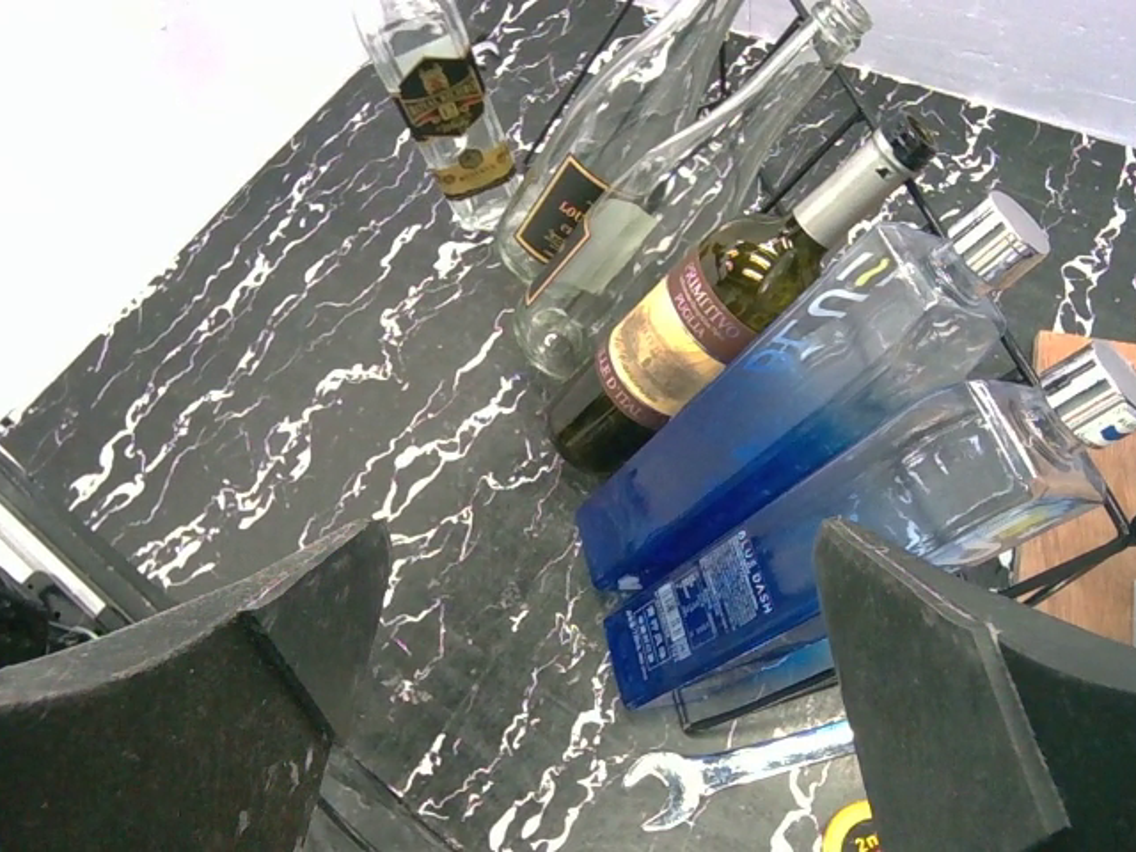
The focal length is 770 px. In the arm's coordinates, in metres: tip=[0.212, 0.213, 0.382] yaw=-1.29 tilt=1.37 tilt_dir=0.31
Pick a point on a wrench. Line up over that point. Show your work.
Wrench: at (694, 776)
Where the gripper would land: (712, 748)
Error right in the image ≈ -0.012 m
Error up in the image ≈ -0.015 m
Image right, in the arm's axes = (cos(yaw), sin(yaw)) = (cos(-1.29), sin(-1.29)) = (0.277, -0.961)
Image up, in the arm's axes = (-sin(yaw), cos(yaw)) = (0.961, 0.277)
Move = error right * image right + error up * image up = -0.012 * (0.277, -0.961) + (-0.015) * (0.961, 0.277) = (-0.018, 0.007) m
Target = tip + move = (0.212, 0.213) + (-0.018, 0.007) = (0.194, 0.220) m
Length of the move = sqrt((-0.018)^2 + 0.007^2) = 0.019 m
Already lined up (within 0.02 m)? 0.019 < 0.02, so yes
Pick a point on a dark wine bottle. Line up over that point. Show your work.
Dark wine bottle: at (732, 284)
Where the gripper would land: (712, 748)
Error right in the image ≈ 0.037 m
Error up in the image ≈ 0.217 m
Image right, in the arm's axes = (cos(yaw), sin(yaw)) = (cos(-1.29), sin(-1.29)) = (0.277, -0.961)
Image up, in the arm's axes = (-sin(yaw), cos(yaw)) = (0.961, 0.277)
Move = error right * image right + error up * image up = 0.037 * (0.277, -0.961) + 0.217 * (0.961, 0.277) = (0.219, 0.025) m
Target = tip + move = (0.212, 0.213) + (0.219, 0.025) = (0.431, 0.238) m
Length of the move = sqrt(0.219^2 + 0.025^2) = 0.220 m
Already lined up (within 0.02 m)? 0.220 >= 0.02, so no
